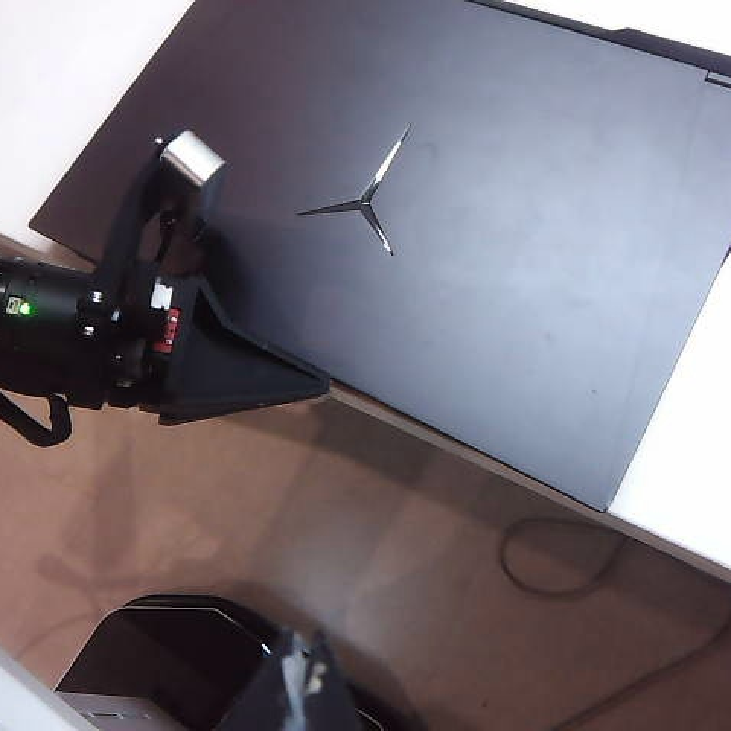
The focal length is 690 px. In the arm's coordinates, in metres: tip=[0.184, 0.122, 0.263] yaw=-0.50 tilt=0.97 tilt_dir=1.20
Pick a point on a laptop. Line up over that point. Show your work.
Laptop: pixel (485, 204)
Going straight down, the gripper lands at: (484, 662)
Error right in the picture ≈ 0.030 m
Error up in the picture ≈ 0.224 m
Picture right, in the arm's axes = (cos(yaw), sin(yaw)) = (cos(-0.50), sin(-0.50)) = (0.878, -0.479)
Picture up, in the arm's axes = (-sin(yaw), cos(yaw)) = (0.479, 0.878)
Move = error right × picture right + error up × picture up = 0.030 × (0.878, -0.479) + 0.224 × (0.479, 0.878) = (0.134, 0.182) m
New position = tip + move = (0.184, 0.122) + (0.134, 0.182) = (0.318, 0.304) m
Distance to move = √(0.134² + 0.182²) = 0.226 m
Already lined up (within 0.02 m)? 0.226 ≥ 0.02, so no
